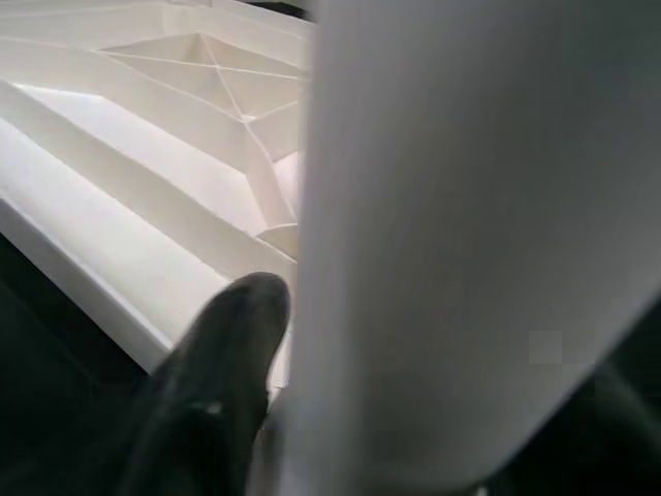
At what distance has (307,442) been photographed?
0.226 feet

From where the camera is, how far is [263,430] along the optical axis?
74mm

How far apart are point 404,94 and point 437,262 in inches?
0.99

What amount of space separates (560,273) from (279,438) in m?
0.05

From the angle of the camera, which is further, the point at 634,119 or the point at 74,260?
the point at 74,260

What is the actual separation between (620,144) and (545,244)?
18mm

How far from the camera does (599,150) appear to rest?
0.06 meters

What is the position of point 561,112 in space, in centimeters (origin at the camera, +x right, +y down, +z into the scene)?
(2.5, -1.4, 4.6)

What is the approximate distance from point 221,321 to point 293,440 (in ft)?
0.08

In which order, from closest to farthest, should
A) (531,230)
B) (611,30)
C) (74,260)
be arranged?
(611,30), (531,230), (74,260)

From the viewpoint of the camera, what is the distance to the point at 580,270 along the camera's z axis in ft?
0.22

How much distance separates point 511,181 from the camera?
0.06 m

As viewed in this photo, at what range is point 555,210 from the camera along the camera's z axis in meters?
0.06

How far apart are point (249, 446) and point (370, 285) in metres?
0.03

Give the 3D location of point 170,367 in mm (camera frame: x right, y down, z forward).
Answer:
(-24, 19, 63)

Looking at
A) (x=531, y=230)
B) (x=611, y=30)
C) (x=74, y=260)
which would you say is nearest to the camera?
(x=611, y=30)

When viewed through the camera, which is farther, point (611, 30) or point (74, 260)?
point (74, 260)

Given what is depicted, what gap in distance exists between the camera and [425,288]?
0.209ft

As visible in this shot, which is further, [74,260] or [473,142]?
[74,260]

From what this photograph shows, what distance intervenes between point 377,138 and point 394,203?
0.67 inches

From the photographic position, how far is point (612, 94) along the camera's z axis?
0.04m

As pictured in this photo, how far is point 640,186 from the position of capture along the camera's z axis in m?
0.06

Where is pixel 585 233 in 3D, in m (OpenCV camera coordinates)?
(0.039, -0.002, 0.065)
